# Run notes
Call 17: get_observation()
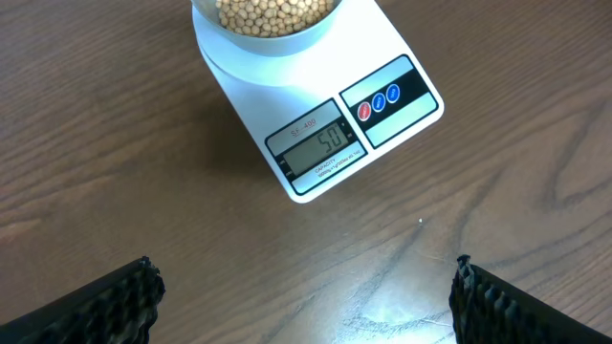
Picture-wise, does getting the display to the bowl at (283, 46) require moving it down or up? up
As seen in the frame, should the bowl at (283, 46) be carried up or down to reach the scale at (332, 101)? down
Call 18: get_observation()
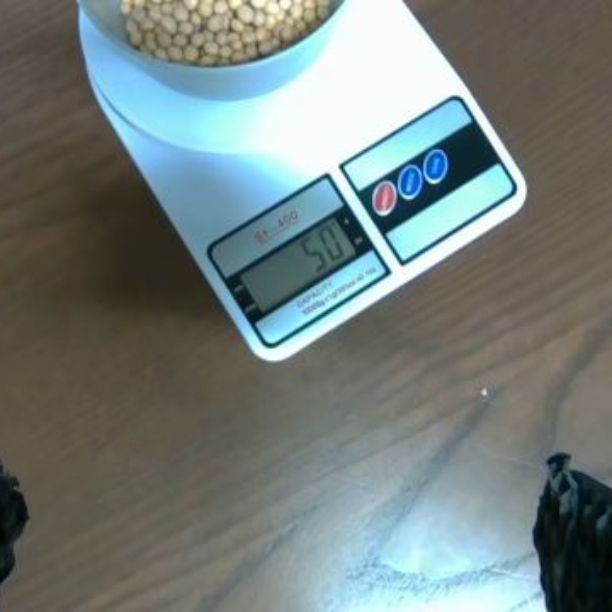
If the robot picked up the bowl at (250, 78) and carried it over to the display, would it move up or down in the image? down
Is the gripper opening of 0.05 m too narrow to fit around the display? no
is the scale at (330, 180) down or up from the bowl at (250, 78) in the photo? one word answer down
